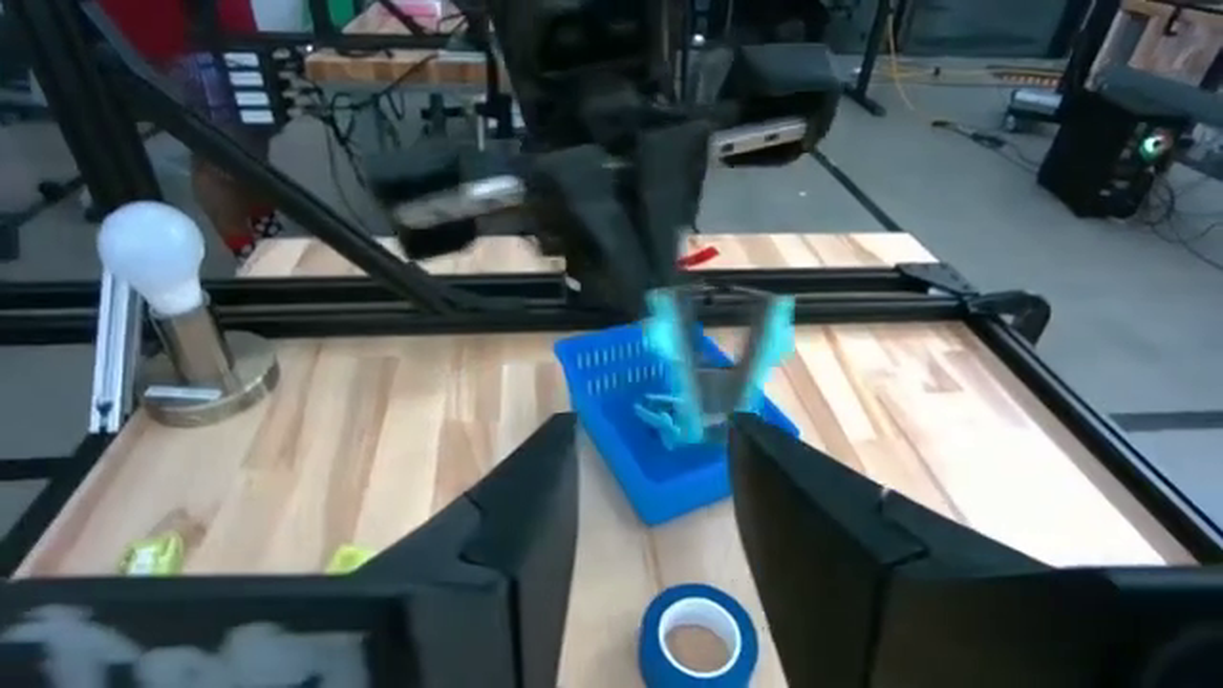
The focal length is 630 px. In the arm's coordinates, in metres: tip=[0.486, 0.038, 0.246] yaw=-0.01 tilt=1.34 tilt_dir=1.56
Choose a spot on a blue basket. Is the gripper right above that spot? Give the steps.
Blue basket: pixel (650, 413)
Where the gripper would land: below the image
Gap right in the image ≈ 0.018 m
Gap up in the image ≈ 0.269 m
Image right, in the arm's axes = (cos(yaw), sin(yaw)) = (cos(-0.01), sin(-0.01)) = (1.000, -0.010)
Image up, in the arm's axes = (-sin(yaw), cos(yaw)) = (0.010, 1.000)
Move = gap right * image right + gap up * image up = 0.018 * (1.000, -0.010) + 0.269 * (0.010, 1.000) = (0.021, 0.269) m
Goal = tip + move = (0.486, 0.038) + (0.021, 0.269) = (0.507, 0.307) m
Length of the move = sqrt(0.021^2 + 0.269^2) = 0.270 m
Lined up (within 0.02 m)? 0.270 >= 0.02, so no
